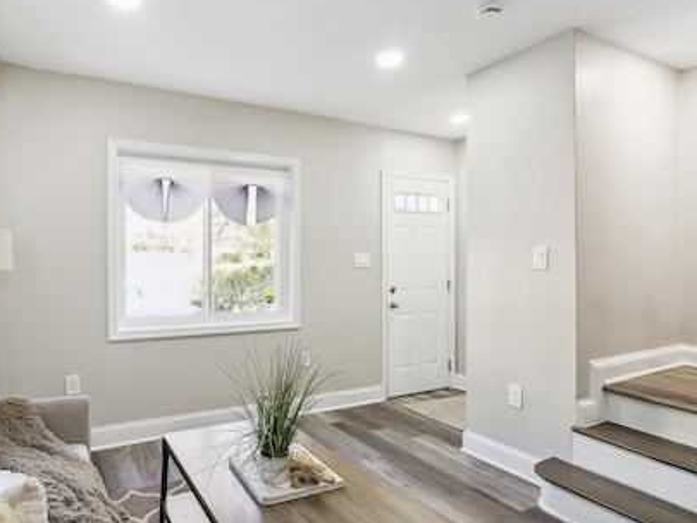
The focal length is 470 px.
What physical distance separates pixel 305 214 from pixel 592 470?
2522mm

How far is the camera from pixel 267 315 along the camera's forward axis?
3804 mm

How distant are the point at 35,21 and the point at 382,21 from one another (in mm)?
1814

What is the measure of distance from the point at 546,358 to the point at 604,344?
12.8 inches

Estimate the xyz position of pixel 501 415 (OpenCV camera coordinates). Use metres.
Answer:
(0.91, 0.95, 3.07)

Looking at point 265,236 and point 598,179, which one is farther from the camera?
point 265,236

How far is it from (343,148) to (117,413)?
108 inches

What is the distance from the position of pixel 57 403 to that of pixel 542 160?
282 cm

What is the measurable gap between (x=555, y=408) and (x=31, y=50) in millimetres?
3610

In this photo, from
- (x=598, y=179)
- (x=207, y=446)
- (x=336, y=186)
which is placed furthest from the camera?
(x=336, y=186)

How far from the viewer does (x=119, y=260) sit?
3111 millimetres

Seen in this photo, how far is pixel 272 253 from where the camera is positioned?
12.8 ft

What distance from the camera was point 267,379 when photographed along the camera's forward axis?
3626 millimetres

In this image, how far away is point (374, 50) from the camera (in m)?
2.87

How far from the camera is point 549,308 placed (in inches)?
111

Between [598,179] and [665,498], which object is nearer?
[665,498]

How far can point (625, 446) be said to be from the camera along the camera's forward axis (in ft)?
8.15

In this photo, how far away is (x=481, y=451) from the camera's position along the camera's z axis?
3.16 m

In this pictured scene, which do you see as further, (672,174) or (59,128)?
(672,174)

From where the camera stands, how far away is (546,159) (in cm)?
282

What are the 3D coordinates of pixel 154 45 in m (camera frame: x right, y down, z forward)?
(-1.13, -1.25, 2.60)

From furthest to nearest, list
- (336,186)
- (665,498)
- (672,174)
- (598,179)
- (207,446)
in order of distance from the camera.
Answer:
(336,186), (672,174), (598,179), (665,498), (207,446)

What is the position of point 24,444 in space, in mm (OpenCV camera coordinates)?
(-1323, 749, 1760)
